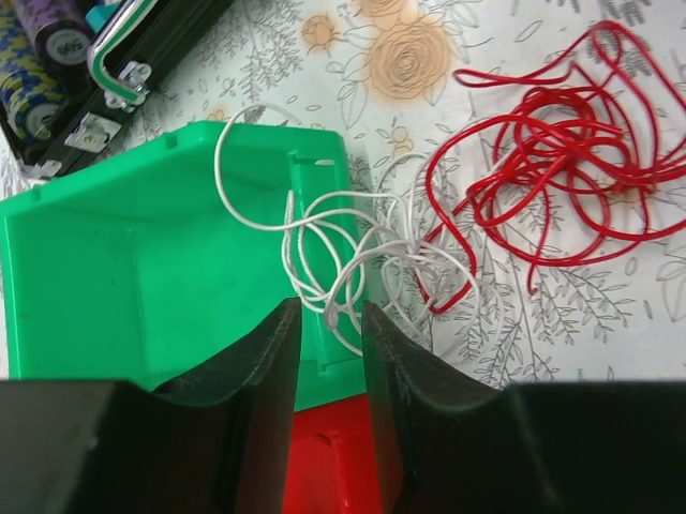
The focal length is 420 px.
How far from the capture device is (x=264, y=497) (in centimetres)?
7.9

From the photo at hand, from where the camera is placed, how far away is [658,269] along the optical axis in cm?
17.1

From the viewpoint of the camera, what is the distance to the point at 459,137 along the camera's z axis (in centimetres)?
18.2

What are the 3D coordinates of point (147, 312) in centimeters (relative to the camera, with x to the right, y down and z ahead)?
(-12.4, 3.4, 27.7)

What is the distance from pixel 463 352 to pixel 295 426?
0.088 metres

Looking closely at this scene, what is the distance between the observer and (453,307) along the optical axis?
0.204 meters

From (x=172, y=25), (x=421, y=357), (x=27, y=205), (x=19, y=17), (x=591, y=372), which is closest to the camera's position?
(x=421, y=357)

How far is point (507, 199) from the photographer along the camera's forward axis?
19.4 centimetres

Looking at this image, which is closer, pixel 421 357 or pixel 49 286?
pixel 421 357

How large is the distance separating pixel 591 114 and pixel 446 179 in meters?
0.065

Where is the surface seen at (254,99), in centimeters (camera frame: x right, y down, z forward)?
(-4.8, -9.7, 25.0)

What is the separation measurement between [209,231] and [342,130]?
10.2 centimetres

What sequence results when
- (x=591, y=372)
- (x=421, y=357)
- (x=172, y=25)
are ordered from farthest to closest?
(x=172, y=25) → (x=591, y=372) → (x=421, y=357)

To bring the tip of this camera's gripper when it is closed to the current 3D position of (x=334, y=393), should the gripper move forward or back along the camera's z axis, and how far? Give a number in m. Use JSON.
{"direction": "forward", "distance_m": 0.026}

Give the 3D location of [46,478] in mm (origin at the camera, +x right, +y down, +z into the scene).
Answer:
(-20, 15, 30)

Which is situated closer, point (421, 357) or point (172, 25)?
point (421, 357)

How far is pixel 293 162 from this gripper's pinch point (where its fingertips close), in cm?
7.4

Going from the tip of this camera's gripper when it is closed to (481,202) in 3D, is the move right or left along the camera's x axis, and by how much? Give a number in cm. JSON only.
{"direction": "right", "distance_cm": 6.8}

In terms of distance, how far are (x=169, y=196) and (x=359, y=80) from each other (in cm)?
11.8

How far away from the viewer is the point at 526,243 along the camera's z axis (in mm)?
191

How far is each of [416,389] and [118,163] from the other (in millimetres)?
170

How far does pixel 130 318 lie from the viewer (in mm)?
270

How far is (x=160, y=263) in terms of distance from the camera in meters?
0.273

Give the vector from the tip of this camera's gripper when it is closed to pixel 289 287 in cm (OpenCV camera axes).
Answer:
(-2.4, -0.3, 8.7)

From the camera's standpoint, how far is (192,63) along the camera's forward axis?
0.880 feet

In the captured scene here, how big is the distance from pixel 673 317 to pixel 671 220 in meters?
0.040

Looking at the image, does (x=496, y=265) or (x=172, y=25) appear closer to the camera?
(x=496, y=265)
